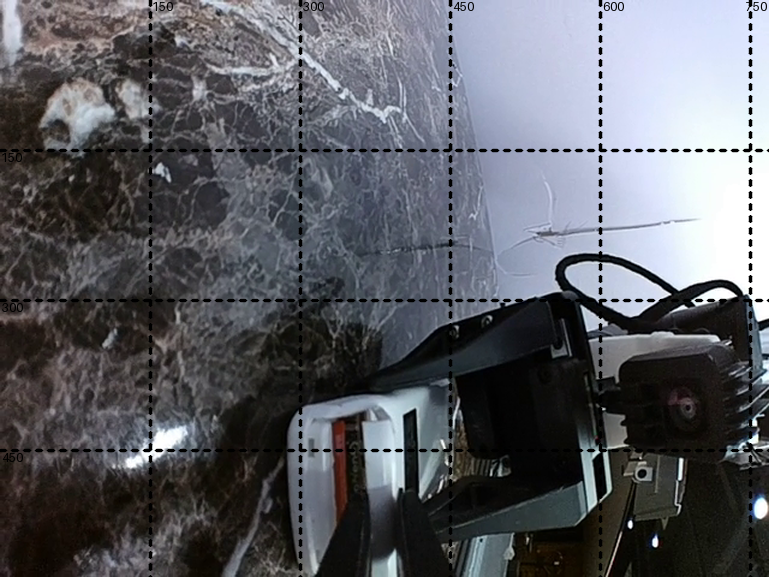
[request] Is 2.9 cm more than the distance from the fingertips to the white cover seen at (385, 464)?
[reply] Yes
